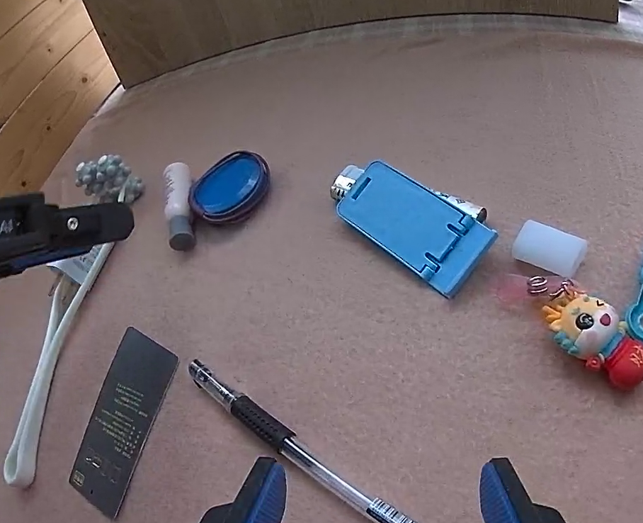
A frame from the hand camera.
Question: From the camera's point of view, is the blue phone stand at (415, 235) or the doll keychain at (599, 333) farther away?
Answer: the blue phone stand

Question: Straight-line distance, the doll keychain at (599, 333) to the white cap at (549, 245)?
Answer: about 48mm

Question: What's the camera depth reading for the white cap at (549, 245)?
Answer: about 169mm

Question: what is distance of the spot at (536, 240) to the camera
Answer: about 173mm

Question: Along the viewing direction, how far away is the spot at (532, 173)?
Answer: about 208mm

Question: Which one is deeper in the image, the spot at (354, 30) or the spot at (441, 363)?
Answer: the spot at (354, 30)

